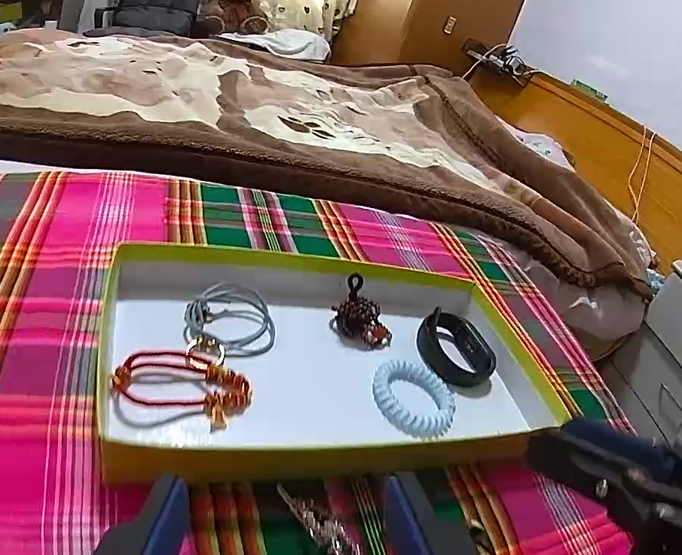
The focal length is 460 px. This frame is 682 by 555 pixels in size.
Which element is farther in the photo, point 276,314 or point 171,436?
point 276,314

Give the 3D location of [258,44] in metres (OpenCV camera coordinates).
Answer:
(-0.372, -1.189, 2.108)

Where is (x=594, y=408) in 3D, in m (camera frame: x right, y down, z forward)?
(0.224, 0.102, 0.350)

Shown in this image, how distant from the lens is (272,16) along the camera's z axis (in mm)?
2298

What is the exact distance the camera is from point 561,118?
159.3cm

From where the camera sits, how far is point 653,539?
0.096 metres

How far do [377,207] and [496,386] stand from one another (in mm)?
362

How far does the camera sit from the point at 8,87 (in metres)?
0.615

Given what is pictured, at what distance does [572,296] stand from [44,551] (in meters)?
0.870

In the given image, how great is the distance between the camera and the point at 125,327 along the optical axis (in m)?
0.244

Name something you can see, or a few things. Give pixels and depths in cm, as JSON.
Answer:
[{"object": "plaid cloth", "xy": [5, 485], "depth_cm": 14.2}, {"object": "tray", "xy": [328, 448], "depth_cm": 18.6}]

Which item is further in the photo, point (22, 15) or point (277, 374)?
point (22, 15)

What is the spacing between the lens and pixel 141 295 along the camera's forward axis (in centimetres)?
27.0

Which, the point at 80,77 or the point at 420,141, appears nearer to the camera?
the point at 80,77

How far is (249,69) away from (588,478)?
1548 millimetres

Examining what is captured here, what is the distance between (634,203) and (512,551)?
1.423 metres

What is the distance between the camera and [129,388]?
20.9cm

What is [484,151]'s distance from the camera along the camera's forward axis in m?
1.346
